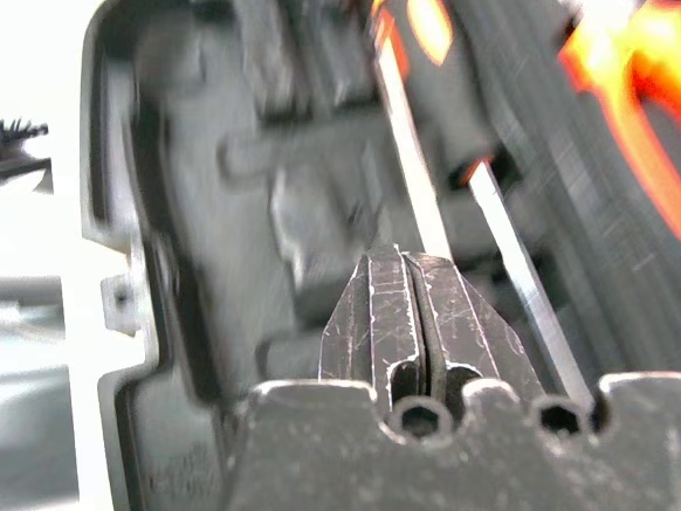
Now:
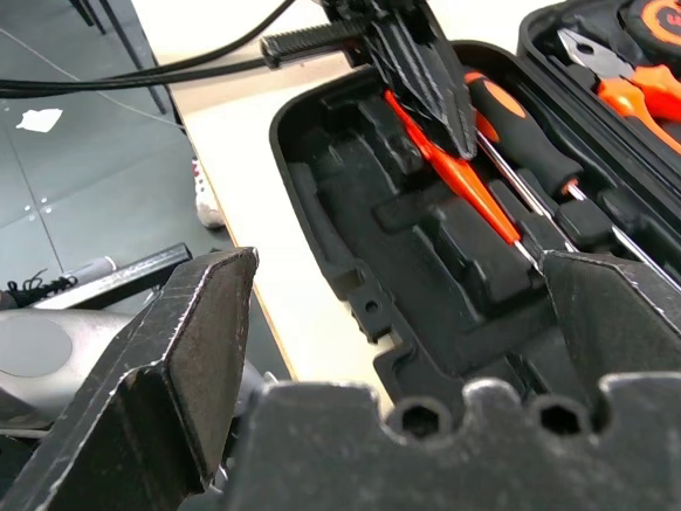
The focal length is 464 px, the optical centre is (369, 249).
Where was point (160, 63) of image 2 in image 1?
out of view
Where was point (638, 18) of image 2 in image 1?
out of view
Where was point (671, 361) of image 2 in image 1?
on the gripper
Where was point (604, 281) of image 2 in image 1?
on the gripper
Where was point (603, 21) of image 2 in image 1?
out of view
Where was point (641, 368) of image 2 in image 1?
on the gripper
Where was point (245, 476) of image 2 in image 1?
on the gripper
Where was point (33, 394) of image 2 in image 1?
out of view
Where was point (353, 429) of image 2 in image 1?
on the gripper
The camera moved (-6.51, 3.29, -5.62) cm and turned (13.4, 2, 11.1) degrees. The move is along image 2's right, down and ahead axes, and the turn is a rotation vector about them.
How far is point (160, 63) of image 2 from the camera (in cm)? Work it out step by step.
Same point in image 1: out of view, so can't triangulate
Estimated depth ~ 29.7 cm
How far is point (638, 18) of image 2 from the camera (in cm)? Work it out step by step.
Same point in image 1: out of view, so can't triangulate
Estimated depth ~ 25.9 cm
